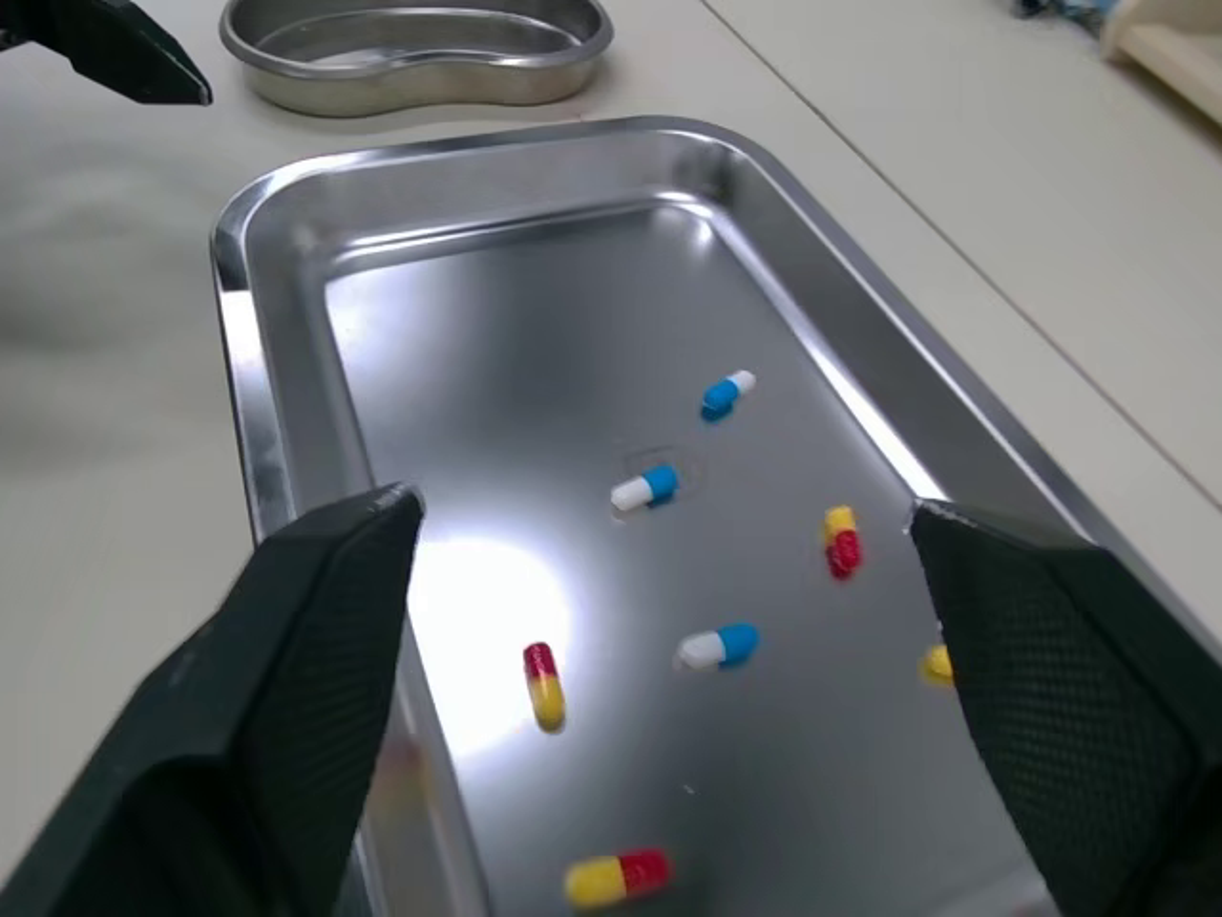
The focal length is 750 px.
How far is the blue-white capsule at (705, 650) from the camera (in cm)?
20.1
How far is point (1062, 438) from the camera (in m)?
0.259
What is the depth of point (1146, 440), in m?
0.263
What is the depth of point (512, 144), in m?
0.279
